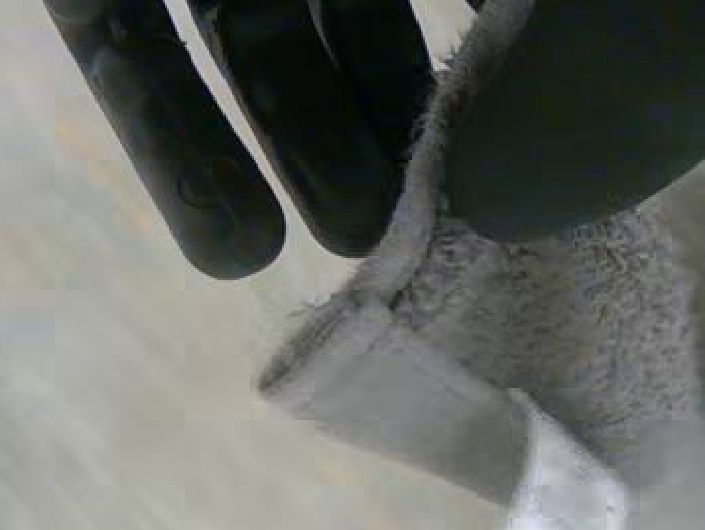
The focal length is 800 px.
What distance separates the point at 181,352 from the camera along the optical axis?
575 mm

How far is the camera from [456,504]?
57.6 cm

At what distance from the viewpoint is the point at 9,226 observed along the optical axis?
57.0 centimetres

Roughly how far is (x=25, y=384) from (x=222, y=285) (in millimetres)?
148

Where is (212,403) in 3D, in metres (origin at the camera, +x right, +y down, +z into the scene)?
(-0.097, 0.097, 0.575)

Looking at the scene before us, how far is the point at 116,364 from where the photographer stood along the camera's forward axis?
57.4 centimetres

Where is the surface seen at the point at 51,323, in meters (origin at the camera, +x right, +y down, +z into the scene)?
(-0.204, 0.040, 0.572)

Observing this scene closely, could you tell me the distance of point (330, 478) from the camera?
576mm

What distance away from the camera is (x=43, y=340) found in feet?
1.877

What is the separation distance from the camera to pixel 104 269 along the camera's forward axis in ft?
1.881

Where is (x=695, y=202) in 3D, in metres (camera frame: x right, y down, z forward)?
(0.261, -0.048, 0.582)

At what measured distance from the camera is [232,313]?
1.888ft

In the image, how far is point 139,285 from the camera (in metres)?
0.574
